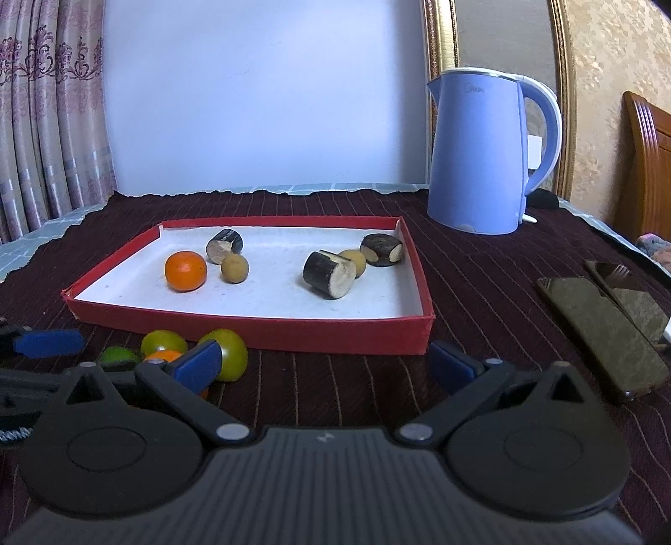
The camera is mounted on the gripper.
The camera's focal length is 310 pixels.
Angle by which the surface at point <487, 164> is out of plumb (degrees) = 8
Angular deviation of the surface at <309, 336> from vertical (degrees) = 7
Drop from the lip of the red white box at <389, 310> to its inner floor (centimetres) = 3.1
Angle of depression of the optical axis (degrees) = 29
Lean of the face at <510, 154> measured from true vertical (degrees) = 6
